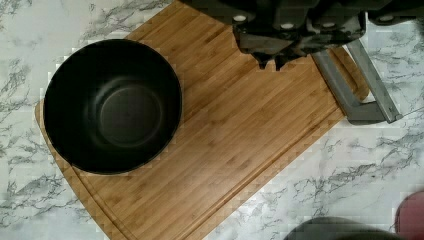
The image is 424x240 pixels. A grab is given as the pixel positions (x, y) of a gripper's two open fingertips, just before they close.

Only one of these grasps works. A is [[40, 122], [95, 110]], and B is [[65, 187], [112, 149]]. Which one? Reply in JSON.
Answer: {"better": "A", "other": "off_balance"}

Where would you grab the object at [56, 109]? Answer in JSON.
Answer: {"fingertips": [[135, 150], [139, 184]]}

